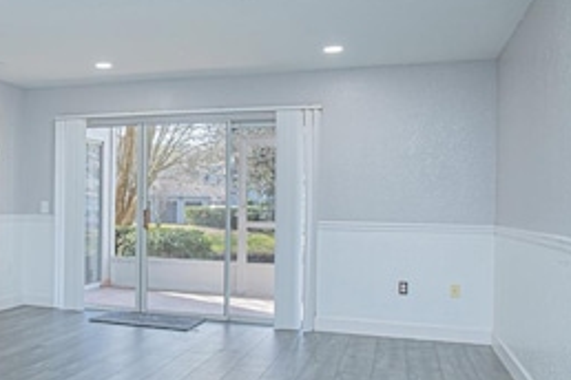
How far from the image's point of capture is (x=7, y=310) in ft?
21.2

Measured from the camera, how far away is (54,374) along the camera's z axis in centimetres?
414

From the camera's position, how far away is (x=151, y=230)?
7.04 metres

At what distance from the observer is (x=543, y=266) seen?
407cm

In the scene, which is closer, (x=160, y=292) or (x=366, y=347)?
(x=366, y=347)

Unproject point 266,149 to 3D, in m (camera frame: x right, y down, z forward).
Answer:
(-0.22, -0.40, 6.70)

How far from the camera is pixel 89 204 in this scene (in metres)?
6.97

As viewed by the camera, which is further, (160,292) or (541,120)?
(160,292)

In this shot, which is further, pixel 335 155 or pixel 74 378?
pixel 335 155

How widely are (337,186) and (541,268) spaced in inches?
97.8

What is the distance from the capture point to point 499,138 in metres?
6.04

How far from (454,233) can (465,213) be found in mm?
192

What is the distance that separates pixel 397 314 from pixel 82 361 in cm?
293

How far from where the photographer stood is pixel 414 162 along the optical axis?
629cm

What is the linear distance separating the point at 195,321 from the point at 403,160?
2.41 meters

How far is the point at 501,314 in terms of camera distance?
18.5 ft

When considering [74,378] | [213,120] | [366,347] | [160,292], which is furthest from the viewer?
[160,292]

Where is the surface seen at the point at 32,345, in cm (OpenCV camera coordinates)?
(-200, 125, 494)

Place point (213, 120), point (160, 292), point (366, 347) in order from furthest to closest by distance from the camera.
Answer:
point (160, 292), point (213, 120), point (366, 347)

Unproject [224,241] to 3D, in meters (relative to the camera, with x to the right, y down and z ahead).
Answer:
(-0.64, 0.53, 6.77)

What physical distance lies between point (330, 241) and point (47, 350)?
9.15ft

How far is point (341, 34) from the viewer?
5124 mm

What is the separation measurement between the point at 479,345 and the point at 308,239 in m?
1.63
